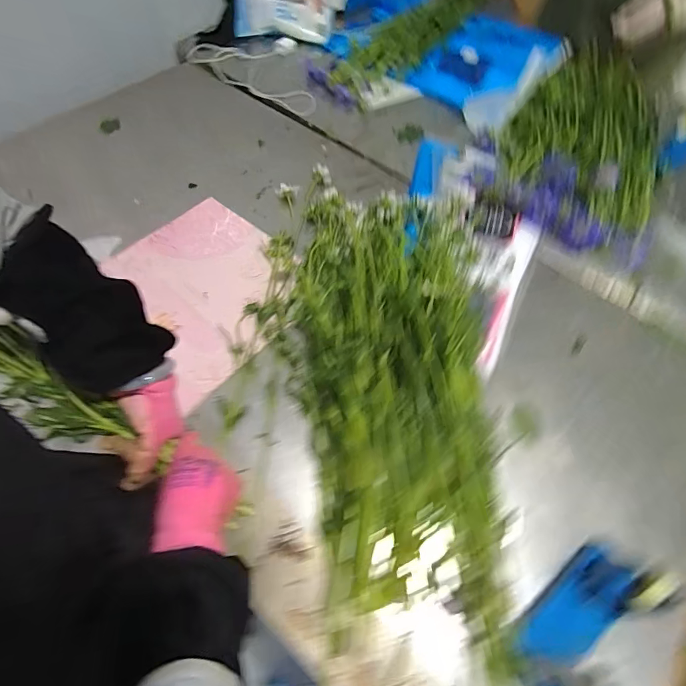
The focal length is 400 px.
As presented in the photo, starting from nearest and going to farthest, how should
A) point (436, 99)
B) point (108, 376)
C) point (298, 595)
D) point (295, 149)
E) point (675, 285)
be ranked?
point (108, 376) < point (298, 595) < point (675, 285) < point (295, 149) < point (436, 99)

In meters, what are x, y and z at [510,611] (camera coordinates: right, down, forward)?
(0.204, 0.329, 0.521)

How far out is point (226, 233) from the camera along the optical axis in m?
0.81

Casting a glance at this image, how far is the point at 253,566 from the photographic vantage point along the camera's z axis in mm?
524

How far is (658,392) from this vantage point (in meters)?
0.72

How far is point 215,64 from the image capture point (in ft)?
3.84

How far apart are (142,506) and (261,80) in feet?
3.98

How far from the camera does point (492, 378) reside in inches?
27.19

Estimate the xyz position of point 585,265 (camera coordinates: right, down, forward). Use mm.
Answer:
(494, -161, 847)

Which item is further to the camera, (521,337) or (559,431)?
(521,337)

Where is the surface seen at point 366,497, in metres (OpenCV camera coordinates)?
(0.027, 0.192, 0.512)

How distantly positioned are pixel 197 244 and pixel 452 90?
80.6cm

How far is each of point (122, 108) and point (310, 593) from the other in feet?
3.96

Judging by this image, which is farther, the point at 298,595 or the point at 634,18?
the point at 634,18

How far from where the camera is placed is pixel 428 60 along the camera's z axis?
113.6cm

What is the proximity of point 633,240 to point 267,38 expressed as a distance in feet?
3.85

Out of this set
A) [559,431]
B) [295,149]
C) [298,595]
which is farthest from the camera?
[295,149]

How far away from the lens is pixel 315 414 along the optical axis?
23.71 inches

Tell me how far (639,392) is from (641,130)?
0.68 meters

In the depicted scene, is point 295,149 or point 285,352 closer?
point 285,352

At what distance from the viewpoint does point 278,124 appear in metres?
1.02

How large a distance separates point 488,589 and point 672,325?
2.077 ft

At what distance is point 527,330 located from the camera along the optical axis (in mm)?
737
